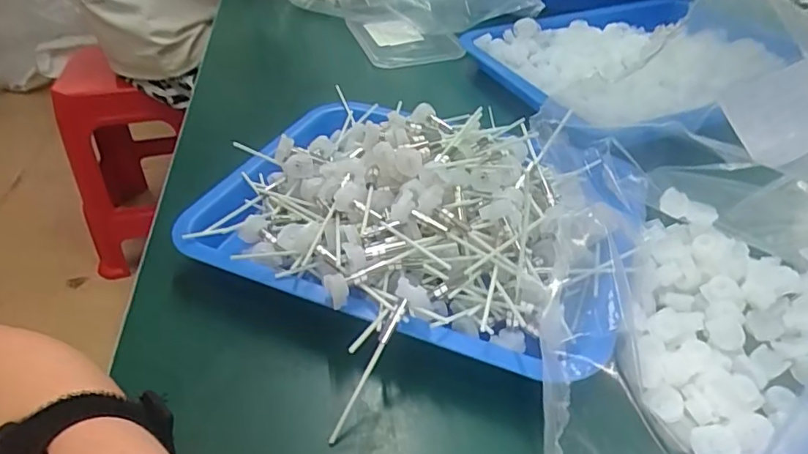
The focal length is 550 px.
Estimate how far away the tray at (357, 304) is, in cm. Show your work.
Opposite edges: (193, 202), (614, 349)
Actual size ≈ 29.0 cm
Apparent size = sqrt((614 - 193)^2 + (349 - 202)^2) = 446 px
Distance = focal length * actual size / apparent size = 550 * 29.0 / 446 = 35.8 cm
